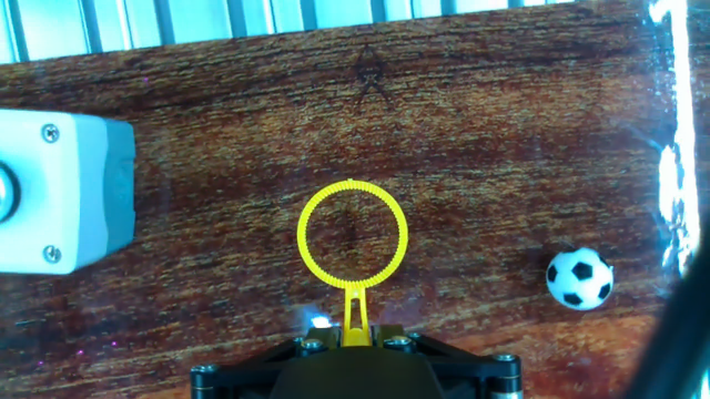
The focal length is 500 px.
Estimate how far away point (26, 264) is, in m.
0.216
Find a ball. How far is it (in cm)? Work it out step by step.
Position in the image: (580, 273)
Opposite edges: (579, 249), (579, 309)
Span in the image = 309 − 249 = 60 px
Actual span ≈ 3.3 cm
Depth = focal length × actual span / span in the image = 500 × 3.3 / 60 = 27.5 cm
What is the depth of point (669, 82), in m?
0.301
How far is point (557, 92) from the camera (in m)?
0.296
